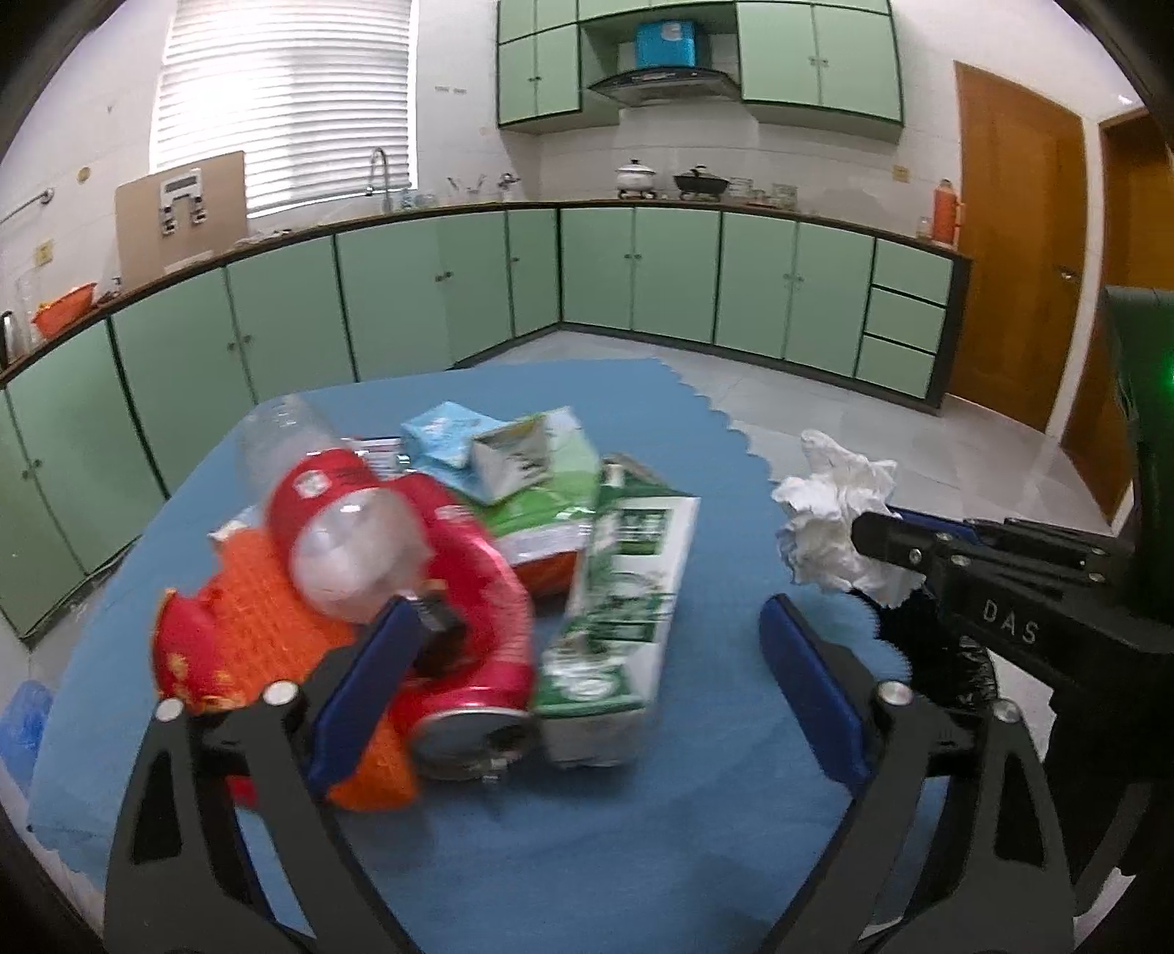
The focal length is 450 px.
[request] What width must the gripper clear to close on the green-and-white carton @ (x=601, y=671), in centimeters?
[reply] It's about 4.2 cm across.
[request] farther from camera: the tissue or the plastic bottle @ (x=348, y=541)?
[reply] The tissue is the farther one.
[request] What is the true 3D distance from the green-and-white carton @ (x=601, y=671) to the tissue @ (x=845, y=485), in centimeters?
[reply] It's about 13.2 cm.
